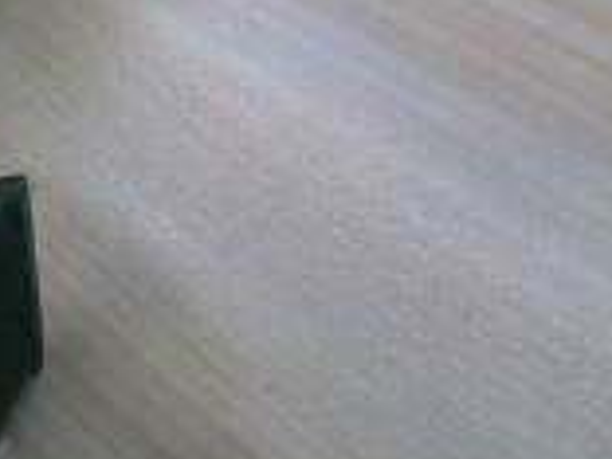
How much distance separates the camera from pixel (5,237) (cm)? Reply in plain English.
Around 7.8 centimeters.
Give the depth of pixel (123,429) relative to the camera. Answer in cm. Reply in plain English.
Somewhere near 9.9 centimeters.
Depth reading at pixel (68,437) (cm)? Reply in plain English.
9.9 centimeters.
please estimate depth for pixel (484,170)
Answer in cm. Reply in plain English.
Somewhere near 10.8 centimeters.
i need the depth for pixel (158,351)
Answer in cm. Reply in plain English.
10.2 centimeters.
